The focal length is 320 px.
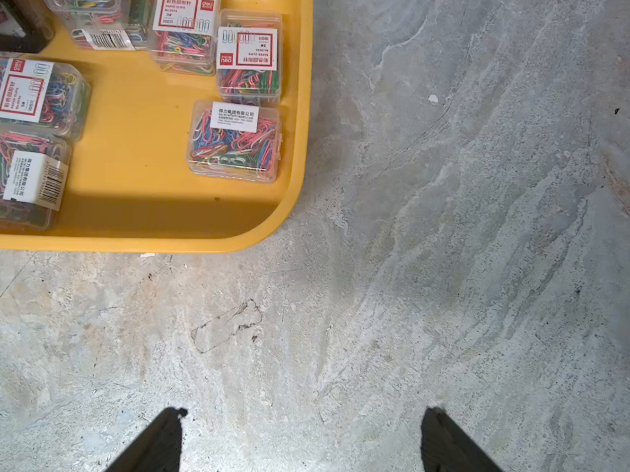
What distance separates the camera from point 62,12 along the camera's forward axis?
0.240 metres

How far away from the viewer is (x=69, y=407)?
0.732 ft

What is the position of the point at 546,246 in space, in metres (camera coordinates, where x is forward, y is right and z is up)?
(0.278, 0.192, -0.009)

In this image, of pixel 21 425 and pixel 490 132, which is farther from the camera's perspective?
pixel 490 132

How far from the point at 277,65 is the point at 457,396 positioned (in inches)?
11.08

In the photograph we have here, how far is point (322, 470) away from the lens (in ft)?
0.756

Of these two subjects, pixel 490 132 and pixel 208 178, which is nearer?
pixel 208 178

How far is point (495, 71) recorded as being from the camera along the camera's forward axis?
30.7 centimetres

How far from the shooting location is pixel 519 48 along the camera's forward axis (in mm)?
314

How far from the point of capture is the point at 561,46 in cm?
31.8

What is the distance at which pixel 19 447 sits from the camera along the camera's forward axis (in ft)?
0.706

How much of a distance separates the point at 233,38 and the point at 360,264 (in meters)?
0.200

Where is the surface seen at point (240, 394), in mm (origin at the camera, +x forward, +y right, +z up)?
(236, -57, -113)

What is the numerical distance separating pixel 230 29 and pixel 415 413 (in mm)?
319

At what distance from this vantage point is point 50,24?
0.893 feet

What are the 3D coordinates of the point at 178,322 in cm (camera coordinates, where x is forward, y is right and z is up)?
(24.2, -10.8, -6.4)

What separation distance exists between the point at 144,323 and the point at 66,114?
6.46 inches

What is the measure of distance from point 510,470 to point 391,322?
13.1 centimetres

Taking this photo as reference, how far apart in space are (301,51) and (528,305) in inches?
9.88

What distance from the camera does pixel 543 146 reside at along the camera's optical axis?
0.970 ft

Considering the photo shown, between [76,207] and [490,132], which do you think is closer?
[76,207]
